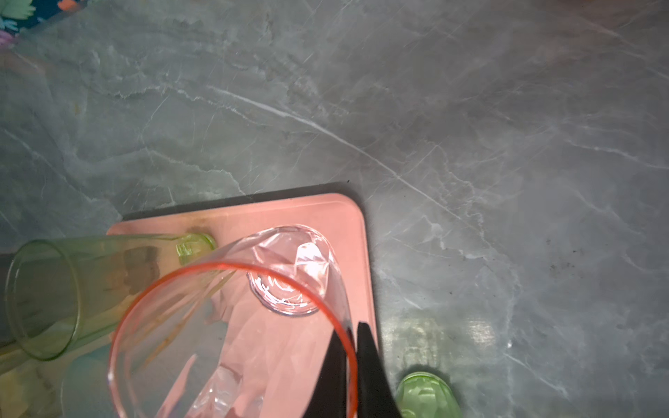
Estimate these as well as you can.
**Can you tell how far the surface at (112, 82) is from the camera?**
approximately 35.3 cm

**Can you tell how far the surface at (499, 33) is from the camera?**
approximately 22.7 cm

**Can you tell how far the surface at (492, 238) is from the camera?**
approximately 22.9 cm

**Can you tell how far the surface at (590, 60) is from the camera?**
approximately 20.9 cm

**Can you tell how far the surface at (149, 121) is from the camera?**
approximately 33.6 cm

